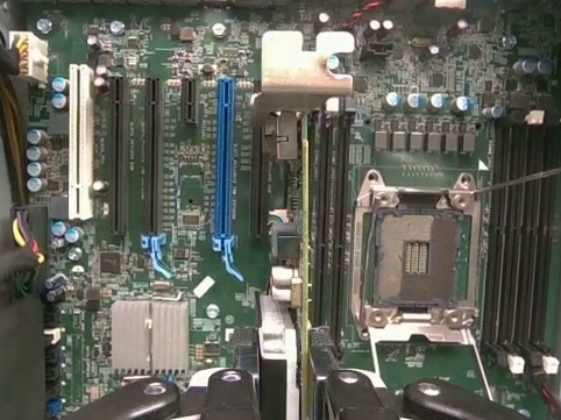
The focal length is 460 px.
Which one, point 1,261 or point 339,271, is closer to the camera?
point 1,261

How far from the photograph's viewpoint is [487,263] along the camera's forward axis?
287 mm

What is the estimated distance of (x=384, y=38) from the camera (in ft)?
0.88

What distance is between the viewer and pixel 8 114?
23.9cm

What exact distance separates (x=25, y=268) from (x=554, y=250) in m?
0.30

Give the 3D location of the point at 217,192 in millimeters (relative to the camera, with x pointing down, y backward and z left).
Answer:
(-10, -259, 36)

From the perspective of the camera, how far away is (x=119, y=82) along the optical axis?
251mm

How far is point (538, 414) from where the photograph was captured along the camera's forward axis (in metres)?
0.30

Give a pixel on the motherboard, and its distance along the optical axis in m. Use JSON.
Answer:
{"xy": [179, 233], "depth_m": 0.270}

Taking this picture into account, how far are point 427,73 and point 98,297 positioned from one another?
0.24 metres

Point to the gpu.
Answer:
(286, 343)

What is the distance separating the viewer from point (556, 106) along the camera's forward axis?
0.924 ft

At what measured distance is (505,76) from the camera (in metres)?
0.28

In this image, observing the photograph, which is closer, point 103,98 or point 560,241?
point 103,98

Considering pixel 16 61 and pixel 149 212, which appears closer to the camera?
pixel 16 61

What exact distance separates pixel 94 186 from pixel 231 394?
0.610 ft

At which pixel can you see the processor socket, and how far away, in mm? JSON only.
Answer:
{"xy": [412, 256], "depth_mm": 281}

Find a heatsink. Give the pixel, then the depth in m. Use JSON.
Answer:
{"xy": [148, 334], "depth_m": 0.265}

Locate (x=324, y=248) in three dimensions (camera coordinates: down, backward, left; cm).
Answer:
(2.3, -27.4, -2.5)

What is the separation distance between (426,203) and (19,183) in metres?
0.24

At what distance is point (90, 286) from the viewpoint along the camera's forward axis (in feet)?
0.88
